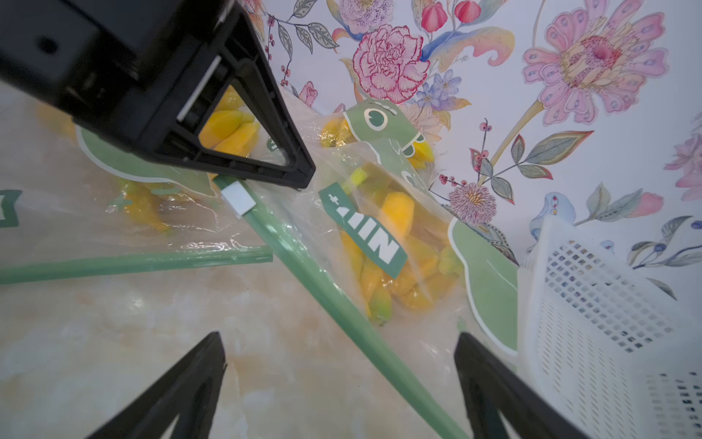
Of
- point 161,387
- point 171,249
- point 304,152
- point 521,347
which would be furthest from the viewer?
point 171,249

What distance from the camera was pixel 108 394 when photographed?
0.171 metres

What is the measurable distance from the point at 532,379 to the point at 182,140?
262 millimetres

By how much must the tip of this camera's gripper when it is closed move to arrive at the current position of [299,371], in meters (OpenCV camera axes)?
(-0.039, 0.085, 0.127)

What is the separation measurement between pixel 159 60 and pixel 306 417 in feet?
0.787

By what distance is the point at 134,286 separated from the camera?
0.716 ft

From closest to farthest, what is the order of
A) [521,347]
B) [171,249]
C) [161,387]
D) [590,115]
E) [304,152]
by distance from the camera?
1. [161,387]
2. [304,152]
3. [521,347]
4. [171,249]
5. [590,115]

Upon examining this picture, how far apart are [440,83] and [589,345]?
0.467 meters

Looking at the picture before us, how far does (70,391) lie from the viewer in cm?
16.5

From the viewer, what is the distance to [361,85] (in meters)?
0.541

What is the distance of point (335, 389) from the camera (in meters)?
0.223

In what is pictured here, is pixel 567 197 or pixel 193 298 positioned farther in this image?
pixel 567 197

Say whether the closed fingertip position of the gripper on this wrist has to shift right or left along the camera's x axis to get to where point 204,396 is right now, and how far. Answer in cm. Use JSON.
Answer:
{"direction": "left", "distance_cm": 4.8}

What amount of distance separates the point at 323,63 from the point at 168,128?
56.8 centimetres

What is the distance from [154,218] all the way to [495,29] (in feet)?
1.760

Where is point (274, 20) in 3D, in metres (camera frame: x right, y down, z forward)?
(-0.169, -0.435, 0.604)

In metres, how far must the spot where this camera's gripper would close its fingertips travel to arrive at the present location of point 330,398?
0.161

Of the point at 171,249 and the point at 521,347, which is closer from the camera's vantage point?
the point at 521,347

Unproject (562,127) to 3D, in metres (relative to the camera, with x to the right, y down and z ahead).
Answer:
(0.345, -0.121, 0.384)

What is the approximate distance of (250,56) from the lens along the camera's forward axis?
10.0 cm

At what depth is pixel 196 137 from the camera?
9.3 centimetres

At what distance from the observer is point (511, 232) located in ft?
1.581

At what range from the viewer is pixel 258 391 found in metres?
0.201

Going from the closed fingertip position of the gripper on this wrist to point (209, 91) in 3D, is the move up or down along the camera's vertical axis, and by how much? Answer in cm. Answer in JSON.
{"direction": "up", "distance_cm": 9.4}

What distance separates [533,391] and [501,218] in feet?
1.610

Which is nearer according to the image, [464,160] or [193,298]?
[193,298]

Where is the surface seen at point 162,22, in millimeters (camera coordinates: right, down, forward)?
(-51, -50, 70)
